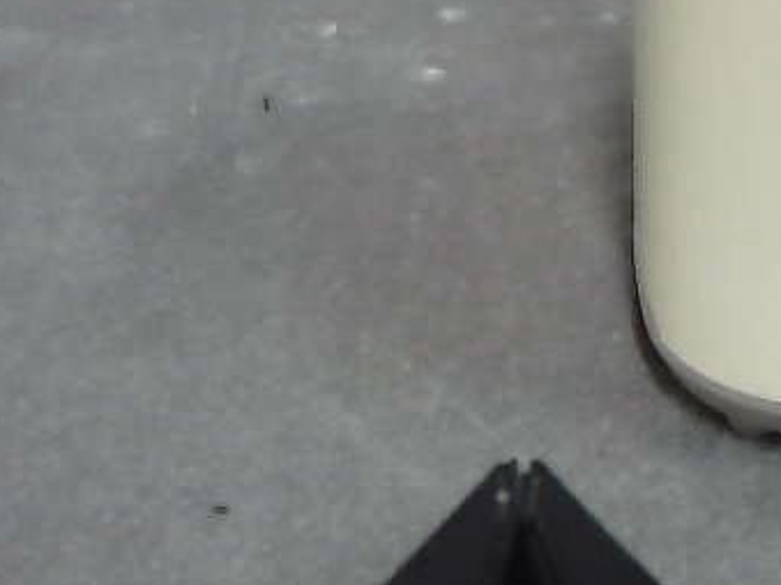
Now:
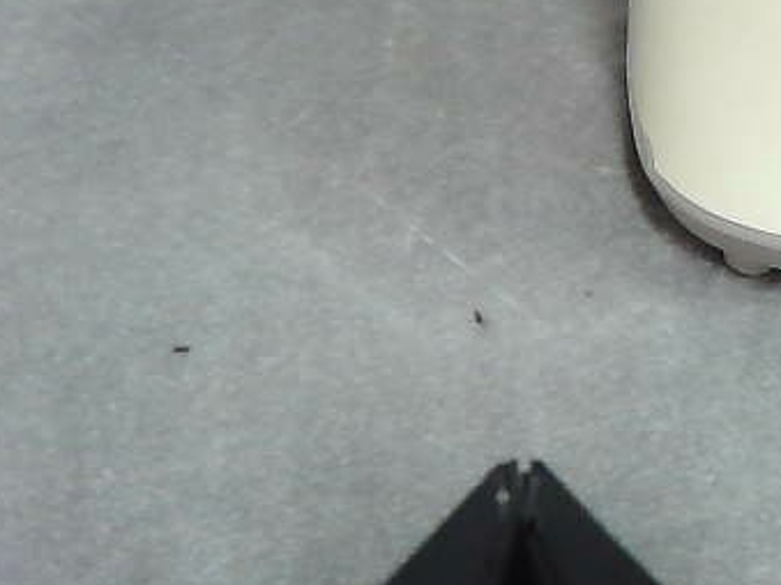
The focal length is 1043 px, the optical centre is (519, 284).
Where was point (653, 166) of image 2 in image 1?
[657, 332]
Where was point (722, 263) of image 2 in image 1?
[725, 426]
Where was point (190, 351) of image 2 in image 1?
[228, 511]
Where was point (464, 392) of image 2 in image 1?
hidden
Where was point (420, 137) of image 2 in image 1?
[444, 305]
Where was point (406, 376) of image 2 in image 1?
hidden
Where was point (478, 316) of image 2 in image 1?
hidden
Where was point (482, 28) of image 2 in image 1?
[501, 204]
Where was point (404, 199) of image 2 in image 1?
[429, 364]
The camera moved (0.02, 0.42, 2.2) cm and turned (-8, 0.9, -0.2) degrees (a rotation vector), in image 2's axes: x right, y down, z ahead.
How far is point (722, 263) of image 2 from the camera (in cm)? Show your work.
In image 1: (725, 426)
Lens distortion: small
Corrected for the turn = (725, 426) rotated by (8, -0.9, 0.2) degrees = (706, 280)
Shift in y = 280 - 263 = 17 px
Pixels from centre = 280 - 284 = -4 px
Depth = (focal length × move down - pixels from centre × move ahead) / shift = (1043 × 0.42 - (-4) × 2.2) / 17 = (438.06 - (-8.8)) / 17 = 446.86 / 17 = 26.3 cm
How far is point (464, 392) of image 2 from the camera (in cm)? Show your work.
In image 1: hidden, so can't triangulate
Depth ≈ 23.9 cm
